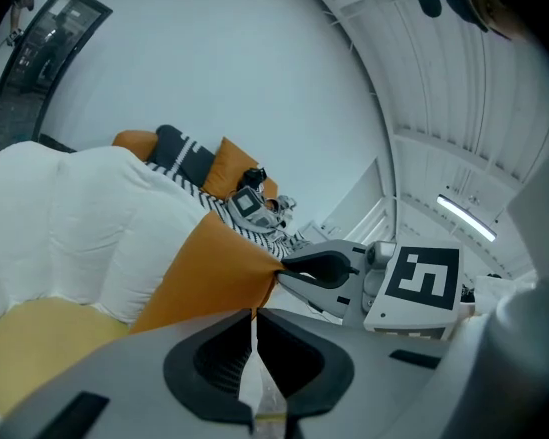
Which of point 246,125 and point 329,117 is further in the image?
point 329,117

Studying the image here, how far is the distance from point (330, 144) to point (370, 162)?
1.12 metres

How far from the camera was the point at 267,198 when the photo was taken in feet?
4.56

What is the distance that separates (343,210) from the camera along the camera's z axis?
8.722 feet

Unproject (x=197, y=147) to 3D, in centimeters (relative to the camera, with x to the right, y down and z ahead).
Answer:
(-60.8, -59.8, 108.4)

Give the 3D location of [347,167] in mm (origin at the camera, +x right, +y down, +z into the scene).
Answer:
(1082, -773, 2129)

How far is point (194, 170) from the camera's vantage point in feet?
3.59

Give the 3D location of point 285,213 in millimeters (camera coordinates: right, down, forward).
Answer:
(118, -64, 1618)

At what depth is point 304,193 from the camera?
1957mm

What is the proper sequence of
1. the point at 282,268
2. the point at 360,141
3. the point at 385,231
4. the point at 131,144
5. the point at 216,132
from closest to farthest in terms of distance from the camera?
the point at 282,268
the point at 131,144
the point at 216,132
the point at 360,141
the point at 385,231

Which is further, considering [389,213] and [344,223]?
[389,213]

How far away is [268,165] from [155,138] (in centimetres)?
103.8

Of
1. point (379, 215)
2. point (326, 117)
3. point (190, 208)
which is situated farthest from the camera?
point (379, 215)

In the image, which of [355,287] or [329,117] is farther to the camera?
[329,117]

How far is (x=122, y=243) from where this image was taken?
9.23 inches

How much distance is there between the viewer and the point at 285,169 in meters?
1.64

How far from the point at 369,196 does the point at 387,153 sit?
91.5 centimetres

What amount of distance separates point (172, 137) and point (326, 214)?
89.25 inches

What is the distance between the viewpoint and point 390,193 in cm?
323.0

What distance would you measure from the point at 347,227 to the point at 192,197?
10.746 feet

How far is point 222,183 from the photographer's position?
1.11 metres

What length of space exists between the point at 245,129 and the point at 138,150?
91.2 centimetres

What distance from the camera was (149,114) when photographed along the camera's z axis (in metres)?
0.81
